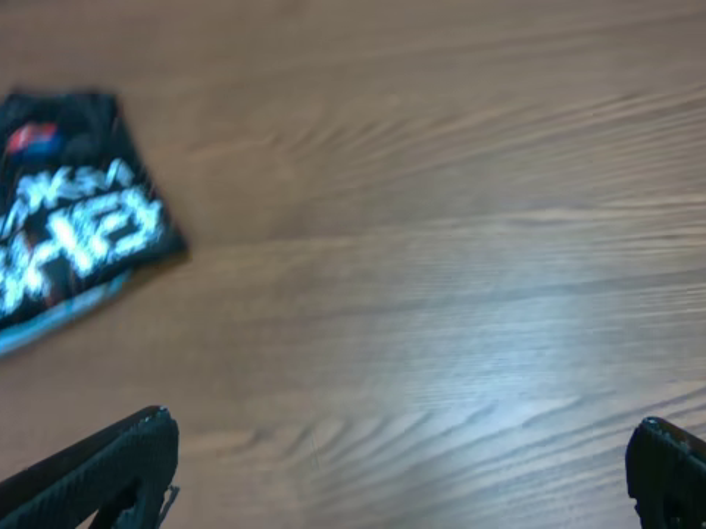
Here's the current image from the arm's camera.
- For the next grasp on the black fabric at [53, 221], shift left or shift right?
A: right
B: left
- B
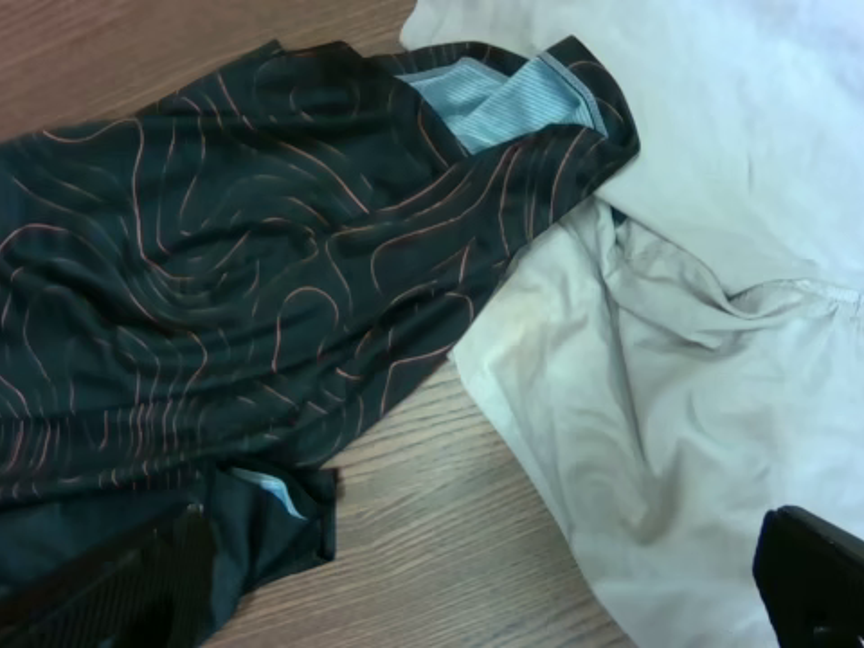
- For the next grasp on the white garment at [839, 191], shift left or shift right?
A: right
B: left
- A
